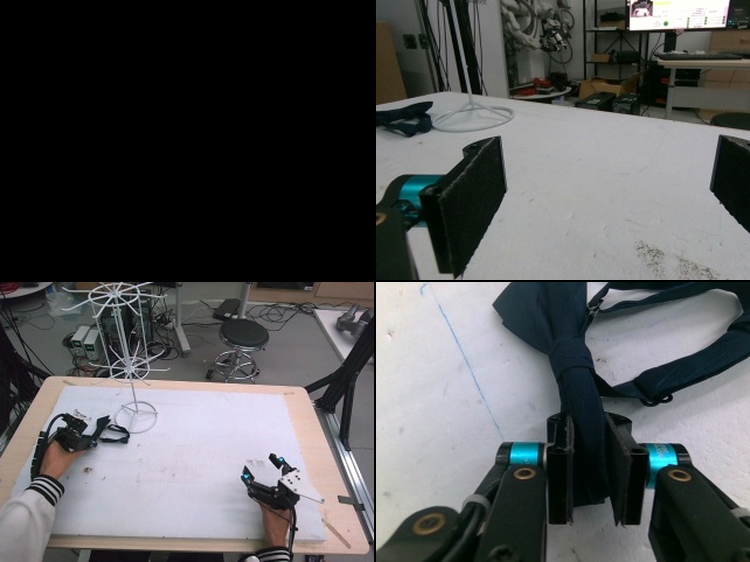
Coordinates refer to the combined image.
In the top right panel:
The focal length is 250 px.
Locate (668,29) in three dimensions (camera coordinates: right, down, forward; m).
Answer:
(0.652, -0.680, 1.512)

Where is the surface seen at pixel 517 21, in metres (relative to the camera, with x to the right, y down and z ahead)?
(-0.469, -1.253, 2.714)

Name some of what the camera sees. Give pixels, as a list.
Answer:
- bow tie [397,120]

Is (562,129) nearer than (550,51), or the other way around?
(562,129)

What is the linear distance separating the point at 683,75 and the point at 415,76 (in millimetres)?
2325

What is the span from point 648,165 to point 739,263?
133mm

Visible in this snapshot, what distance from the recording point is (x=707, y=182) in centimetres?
23.2

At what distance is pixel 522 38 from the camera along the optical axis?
8.645 ft

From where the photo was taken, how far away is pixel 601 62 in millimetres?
2895

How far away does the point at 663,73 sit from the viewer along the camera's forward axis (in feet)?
8.26

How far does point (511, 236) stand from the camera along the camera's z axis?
18.4cm

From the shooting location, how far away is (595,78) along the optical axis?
293.8 centimetres

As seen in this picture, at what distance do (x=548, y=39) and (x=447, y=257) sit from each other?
3.11 metres

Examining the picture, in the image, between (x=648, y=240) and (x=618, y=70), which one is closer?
(x=648, y=240)

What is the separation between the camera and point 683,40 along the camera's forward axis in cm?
256.5

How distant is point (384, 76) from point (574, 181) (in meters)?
1.70

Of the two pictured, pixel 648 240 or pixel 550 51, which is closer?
pixel 648 240

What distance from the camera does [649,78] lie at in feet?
8.56
